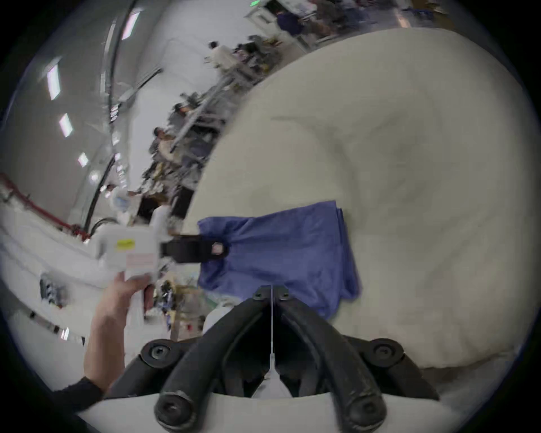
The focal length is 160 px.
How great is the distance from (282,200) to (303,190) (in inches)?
2.35

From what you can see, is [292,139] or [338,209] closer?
[338,209]

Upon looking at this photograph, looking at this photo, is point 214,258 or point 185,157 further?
point 185,157

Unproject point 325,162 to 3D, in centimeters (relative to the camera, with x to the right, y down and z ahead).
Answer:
(12.4, -12.2, 33.7)

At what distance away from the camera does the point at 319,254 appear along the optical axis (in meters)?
0.269

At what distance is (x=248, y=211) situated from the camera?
0.464 m

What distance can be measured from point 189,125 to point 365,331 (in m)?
1.332

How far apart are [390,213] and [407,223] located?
32 mm

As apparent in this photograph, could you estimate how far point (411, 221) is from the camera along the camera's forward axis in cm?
18.4

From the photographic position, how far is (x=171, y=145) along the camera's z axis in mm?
1964

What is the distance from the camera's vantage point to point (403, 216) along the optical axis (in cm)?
19.5

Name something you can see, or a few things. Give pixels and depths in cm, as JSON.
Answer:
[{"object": "blue cloth", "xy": [287, 249], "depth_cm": 31.2}]

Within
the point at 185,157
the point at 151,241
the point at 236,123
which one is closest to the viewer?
the point at 151,241

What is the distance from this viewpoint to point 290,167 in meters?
0.408

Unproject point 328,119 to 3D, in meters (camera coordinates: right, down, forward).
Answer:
(0.161, -0.268, 0.374)

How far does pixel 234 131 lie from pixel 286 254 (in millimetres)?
846

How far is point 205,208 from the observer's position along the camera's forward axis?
2.341ft

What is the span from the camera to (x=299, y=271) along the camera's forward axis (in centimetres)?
28.0
